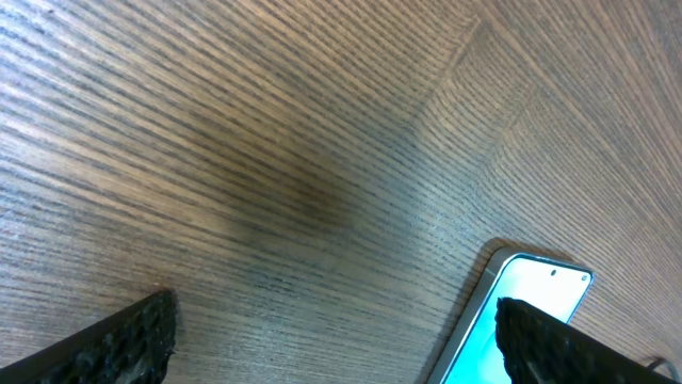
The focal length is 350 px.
1. Give the lateral move that would center the gripper on the phone. I need it in cm. No need to be exact. Answer in JSON. Use signs: + is left.
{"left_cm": -9}
2. The phone — depth? I need it in cm. No need to be exact. Answer in JSON.
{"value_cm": 15}
